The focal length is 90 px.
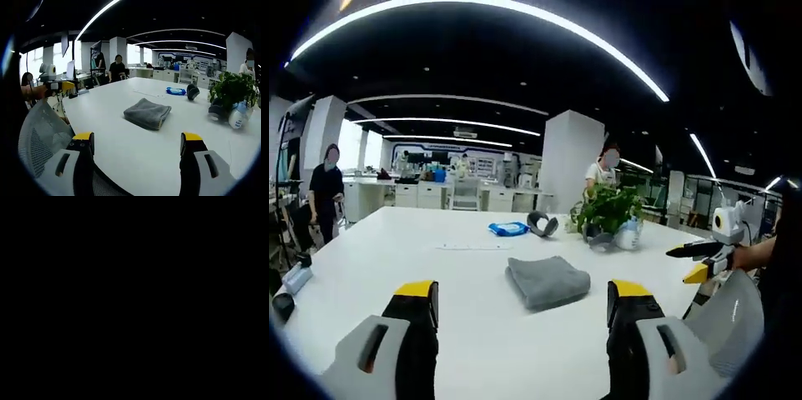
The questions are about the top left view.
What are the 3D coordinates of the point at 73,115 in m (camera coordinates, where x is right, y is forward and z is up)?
(-0.358, 0.390, -0.118)

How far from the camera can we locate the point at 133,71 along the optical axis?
3611mm

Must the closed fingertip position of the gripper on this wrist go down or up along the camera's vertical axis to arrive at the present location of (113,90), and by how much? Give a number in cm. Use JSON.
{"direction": "up", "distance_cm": 9.6}

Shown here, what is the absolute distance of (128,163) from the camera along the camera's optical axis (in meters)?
0.187

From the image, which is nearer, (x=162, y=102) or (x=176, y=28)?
(x=162, y=102)

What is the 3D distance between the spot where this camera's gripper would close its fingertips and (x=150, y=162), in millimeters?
153

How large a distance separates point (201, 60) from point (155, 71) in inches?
196.79

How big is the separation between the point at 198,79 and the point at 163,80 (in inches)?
48.62

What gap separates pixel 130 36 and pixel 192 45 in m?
4.383

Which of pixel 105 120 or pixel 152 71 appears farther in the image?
pixel 152 71

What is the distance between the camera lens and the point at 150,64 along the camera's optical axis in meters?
3.948

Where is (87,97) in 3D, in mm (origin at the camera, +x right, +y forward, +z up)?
(-414, 656, -16)

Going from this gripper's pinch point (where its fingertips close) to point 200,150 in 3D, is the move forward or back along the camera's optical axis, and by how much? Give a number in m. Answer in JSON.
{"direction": "back", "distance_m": 0.072}

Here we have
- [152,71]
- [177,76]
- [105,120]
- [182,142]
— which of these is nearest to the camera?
[182,142]

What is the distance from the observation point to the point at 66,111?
41.8cm

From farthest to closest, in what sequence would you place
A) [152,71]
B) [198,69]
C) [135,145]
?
[198,69], [152,71], [135,145]

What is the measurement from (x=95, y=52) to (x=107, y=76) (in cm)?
86.2

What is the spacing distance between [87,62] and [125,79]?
10.230 feet

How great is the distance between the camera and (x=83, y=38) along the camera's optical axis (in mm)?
3363

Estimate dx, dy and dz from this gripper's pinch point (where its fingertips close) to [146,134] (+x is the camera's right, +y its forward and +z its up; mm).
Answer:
(31, 170, -92)

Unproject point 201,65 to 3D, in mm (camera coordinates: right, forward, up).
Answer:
(4944, 4787, 2257)

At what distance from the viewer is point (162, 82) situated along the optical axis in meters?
1.108

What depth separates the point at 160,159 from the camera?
0.192 meters

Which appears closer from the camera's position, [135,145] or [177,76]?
[135,145]

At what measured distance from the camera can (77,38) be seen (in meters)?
2.819

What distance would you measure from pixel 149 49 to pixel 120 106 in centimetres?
678.3

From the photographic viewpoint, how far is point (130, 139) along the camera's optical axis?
275 millimetres
